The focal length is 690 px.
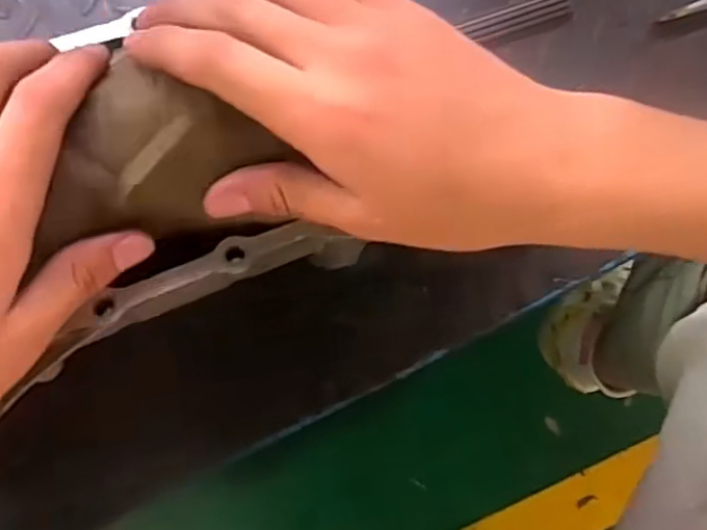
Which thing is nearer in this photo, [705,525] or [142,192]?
[142,192]

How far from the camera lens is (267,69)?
22.3 cm

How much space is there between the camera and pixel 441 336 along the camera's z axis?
37.9cm

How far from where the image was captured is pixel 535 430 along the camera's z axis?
105.5 cm

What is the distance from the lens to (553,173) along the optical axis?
0.23m

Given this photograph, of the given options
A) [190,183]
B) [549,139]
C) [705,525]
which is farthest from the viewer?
[705,525]

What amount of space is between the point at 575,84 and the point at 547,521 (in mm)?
763

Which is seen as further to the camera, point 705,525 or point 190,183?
point 705,525

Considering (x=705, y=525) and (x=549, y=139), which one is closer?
(x=549, y=139)

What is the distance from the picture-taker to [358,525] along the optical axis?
1.06 meters

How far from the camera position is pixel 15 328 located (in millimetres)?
232

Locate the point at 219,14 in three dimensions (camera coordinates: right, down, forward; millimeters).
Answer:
(-47, -89, 235)

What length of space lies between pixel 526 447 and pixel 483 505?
4.21 inches

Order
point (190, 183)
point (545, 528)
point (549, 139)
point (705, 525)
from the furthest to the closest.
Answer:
point (545, 528) > point (705, 525) > point (190, 183) > point (549, 139)

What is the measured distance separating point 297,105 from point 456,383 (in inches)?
34.92

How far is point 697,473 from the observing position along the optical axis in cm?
38.3

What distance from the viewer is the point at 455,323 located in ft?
1.24

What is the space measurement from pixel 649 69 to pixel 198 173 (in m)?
0.29

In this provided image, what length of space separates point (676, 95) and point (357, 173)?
0.27 metres

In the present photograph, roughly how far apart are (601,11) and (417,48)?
23.6 cm

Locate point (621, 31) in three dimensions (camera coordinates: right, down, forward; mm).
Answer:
(167, -147, 409)

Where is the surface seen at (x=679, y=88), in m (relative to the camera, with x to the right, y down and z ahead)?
(0.197, -0.107, 0.398)

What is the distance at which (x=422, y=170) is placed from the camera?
0.741ft
